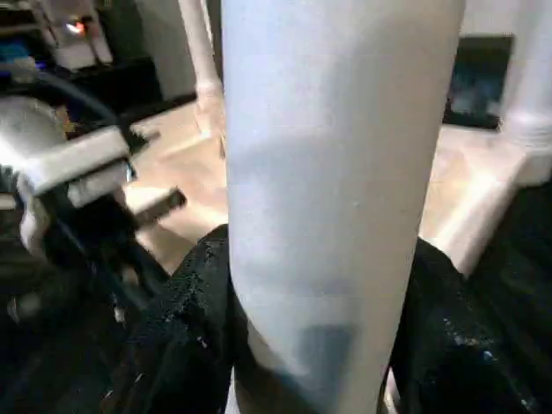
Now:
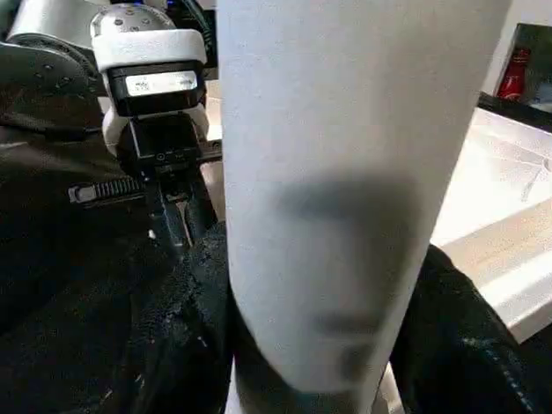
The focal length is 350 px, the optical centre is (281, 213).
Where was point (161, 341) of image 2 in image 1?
on the gripper
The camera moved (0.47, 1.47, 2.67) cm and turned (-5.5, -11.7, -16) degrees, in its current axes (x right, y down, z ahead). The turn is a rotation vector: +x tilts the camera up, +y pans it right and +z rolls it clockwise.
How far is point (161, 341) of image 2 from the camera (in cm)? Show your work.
Match in image 1: it moves with the camera, so can't triangulate
Estimated depth ≈ 5.8 cm
